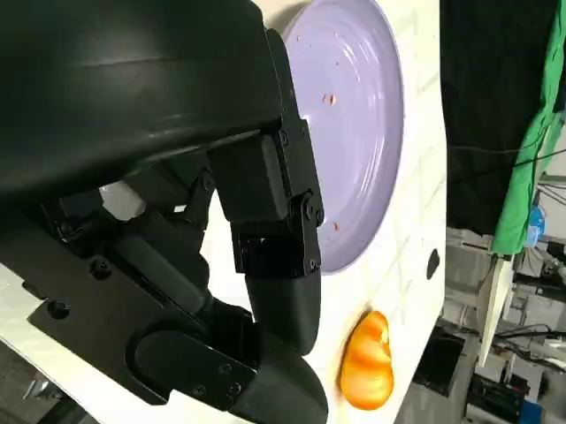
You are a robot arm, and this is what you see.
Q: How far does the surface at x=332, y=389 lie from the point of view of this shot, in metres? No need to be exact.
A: The surface at x=332, y=389 sits about 0.41 m away.
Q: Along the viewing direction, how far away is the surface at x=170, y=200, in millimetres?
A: About 170 mm from the camera.
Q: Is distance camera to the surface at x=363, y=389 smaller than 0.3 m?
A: no
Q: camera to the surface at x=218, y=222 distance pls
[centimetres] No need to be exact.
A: Roughly 22 cm from the viewpoint.
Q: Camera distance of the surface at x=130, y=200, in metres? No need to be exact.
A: 0.17 m or so.
